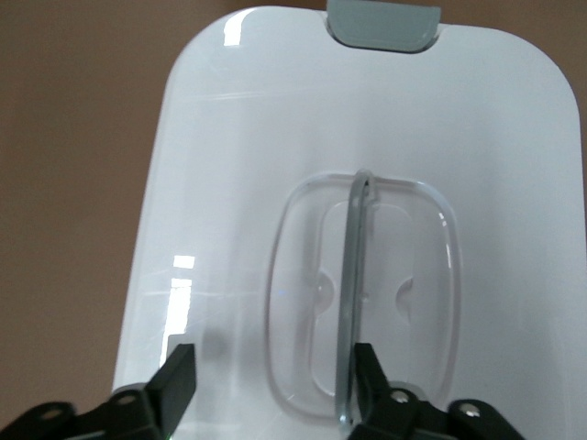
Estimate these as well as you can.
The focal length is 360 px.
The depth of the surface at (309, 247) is 20.5 centimetres.
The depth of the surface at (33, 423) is 9.9 centimetres.
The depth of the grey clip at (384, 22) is 23.0 centimetres.
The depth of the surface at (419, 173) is 21.7 centimetres.
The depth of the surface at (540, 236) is 20.5 centimetres.
